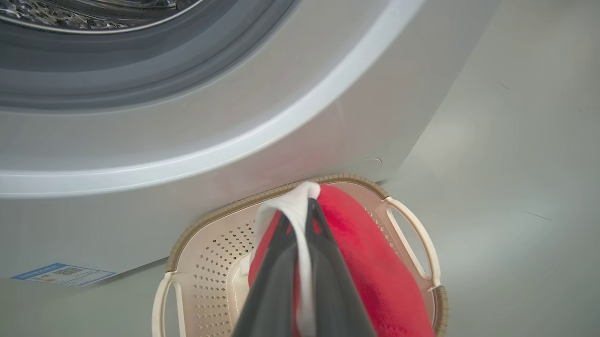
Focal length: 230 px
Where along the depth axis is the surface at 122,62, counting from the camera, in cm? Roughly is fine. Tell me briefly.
The camera is separated from the surface at 122,62 by 15cm.

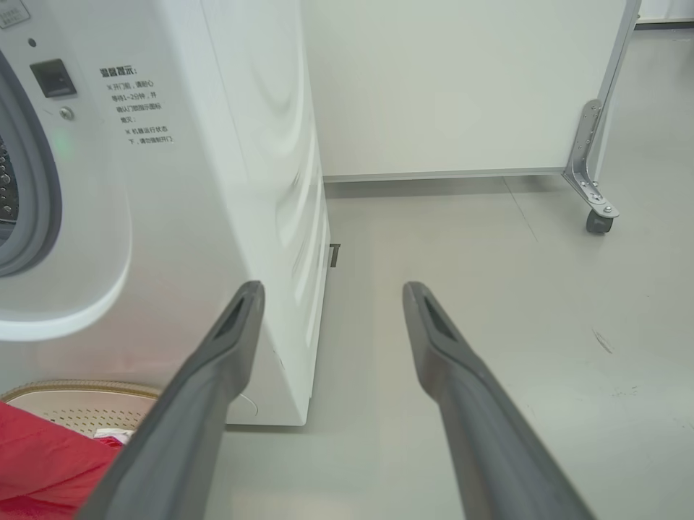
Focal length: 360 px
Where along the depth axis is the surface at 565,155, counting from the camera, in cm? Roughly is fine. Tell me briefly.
The camera is separated from the surface at 565,155 by 87cm.

